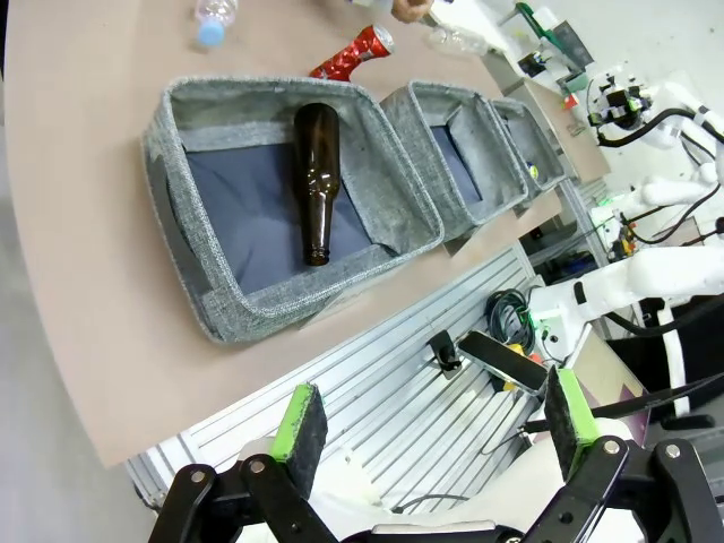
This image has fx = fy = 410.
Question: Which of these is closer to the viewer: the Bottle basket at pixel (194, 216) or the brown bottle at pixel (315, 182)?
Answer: The Bottle basket.

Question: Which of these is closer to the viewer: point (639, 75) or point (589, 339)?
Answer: Point (589, 339).

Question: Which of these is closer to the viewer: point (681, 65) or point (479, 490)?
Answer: Point (479, 490).

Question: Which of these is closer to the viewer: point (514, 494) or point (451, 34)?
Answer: Point (514, 494).

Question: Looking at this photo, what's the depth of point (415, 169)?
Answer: 52.2 centimeters.

